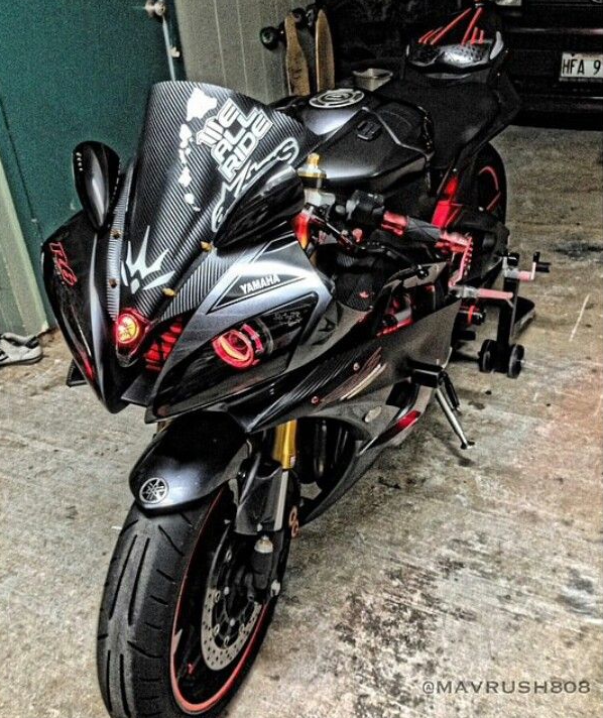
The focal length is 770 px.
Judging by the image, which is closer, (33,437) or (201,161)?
(201,161)

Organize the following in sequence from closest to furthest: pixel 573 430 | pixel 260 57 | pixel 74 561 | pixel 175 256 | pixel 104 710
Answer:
pixel 175 256 < pixel 104 710 < pixel 74 561 < pixel 573 430 < pixel 260 57

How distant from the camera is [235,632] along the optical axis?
1618mm

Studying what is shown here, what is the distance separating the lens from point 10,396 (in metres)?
2.69

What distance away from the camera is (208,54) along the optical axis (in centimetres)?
366

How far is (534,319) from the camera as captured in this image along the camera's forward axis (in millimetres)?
2933

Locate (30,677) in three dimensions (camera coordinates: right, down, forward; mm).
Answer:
(-595, 699, 1699)

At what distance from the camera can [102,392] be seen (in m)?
1.28

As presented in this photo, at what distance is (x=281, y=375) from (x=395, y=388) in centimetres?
63

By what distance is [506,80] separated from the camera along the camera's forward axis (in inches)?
103

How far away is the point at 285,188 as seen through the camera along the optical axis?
49.4 inches

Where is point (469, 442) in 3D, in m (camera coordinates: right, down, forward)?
(0.50, 0.25, 2.32)

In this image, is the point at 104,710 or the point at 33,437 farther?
the point at 33,437

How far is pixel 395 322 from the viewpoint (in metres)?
1.73

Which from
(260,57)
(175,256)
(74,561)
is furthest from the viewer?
(260,57)

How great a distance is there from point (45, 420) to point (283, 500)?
1.32 metres

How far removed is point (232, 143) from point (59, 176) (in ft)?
6.16

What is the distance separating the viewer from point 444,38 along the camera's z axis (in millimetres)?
2698

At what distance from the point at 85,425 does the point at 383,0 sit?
3259 mm

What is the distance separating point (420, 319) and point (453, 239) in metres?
0.38

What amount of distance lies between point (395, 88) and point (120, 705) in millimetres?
1921

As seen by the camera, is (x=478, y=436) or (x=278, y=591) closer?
(x=278, y=591)

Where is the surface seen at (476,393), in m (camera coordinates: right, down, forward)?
(0.58, 0.12, 2.56)
